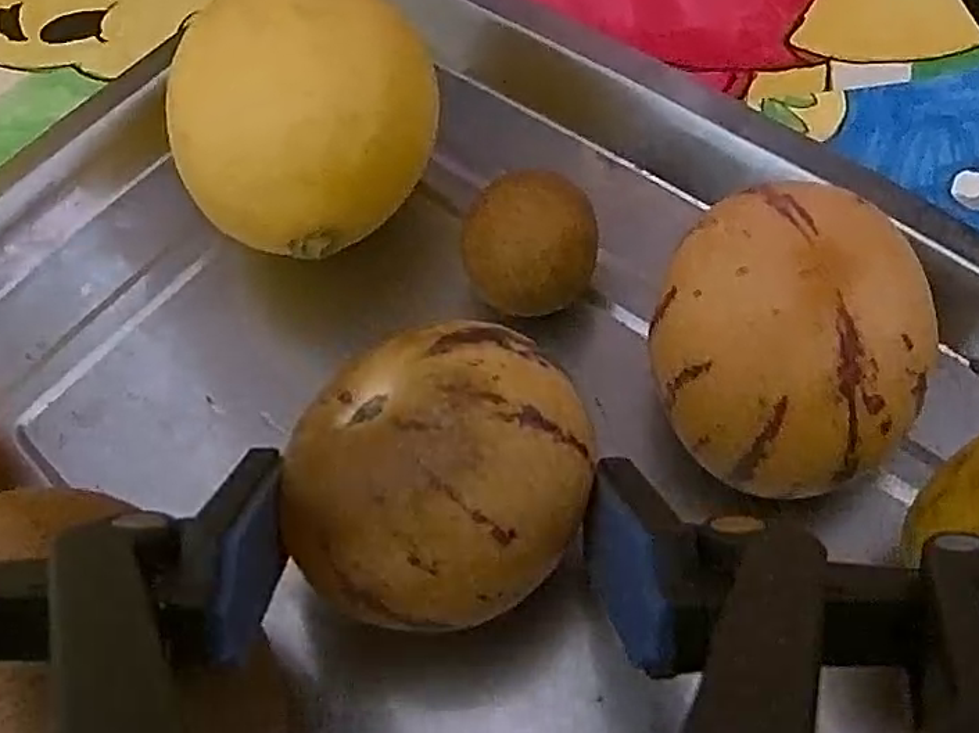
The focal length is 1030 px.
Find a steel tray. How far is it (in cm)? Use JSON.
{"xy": [94, 297], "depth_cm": 22.2}
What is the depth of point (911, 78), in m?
0.239
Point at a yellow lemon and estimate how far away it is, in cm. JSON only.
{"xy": [302, 110], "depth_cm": 19.1}
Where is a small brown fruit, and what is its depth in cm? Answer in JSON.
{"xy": [531, 241], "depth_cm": 19.2}
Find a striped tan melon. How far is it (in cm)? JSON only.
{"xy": [437, 473], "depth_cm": 13.1}
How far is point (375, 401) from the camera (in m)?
0.138
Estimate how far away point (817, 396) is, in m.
0.144
